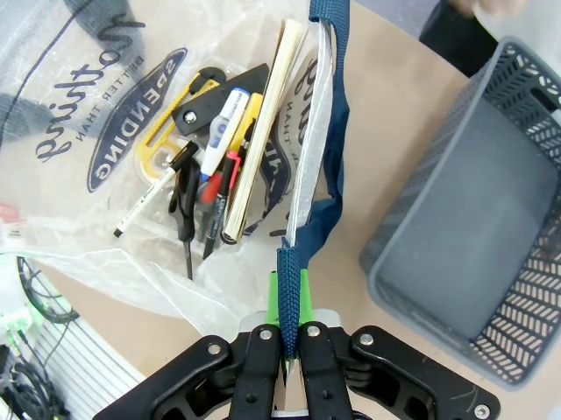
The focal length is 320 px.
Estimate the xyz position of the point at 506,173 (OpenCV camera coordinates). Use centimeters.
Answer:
(29.2, -5.6, 33.8)

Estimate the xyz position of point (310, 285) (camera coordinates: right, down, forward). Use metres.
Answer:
(0.035, 0.083, 0.372)

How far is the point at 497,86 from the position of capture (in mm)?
280

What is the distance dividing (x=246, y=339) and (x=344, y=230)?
0.280 meters

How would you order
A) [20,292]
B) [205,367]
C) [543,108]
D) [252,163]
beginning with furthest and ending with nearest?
[20,292], [543,108], [252,163], [205,367]

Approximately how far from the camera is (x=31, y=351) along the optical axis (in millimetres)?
555

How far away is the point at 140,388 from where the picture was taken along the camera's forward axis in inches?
3.02

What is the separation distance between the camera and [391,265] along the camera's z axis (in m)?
0.367

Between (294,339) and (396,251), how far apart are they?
28.9 cm

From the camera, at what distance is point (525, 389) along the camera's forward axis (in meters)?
0.341

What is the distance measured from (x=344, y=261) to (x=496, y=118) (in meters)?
0.271

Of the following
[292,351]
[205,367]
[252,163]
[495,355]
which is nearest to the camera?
[205,367]

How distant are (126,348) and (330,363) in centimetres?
40.8

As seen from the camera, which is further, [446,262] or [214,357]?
[446,262]

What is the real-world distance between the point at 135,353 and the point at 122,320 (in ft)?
0.164

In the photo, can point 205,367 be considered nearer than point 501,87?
Yes

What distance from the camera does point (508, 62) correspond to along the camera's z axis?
0.229 m

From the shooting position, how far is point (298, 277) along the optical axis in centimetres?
11.5

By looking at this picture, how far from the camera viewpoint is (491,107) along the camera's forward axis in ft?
1.062

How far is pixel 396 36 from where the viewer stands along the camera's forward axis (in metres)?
0.322

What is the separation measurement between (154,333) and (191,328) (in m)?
0.056

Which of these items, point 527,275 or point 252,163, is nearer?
point 252,163

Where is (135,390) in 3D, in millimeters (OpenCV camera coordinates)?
(-42, 50, 75)
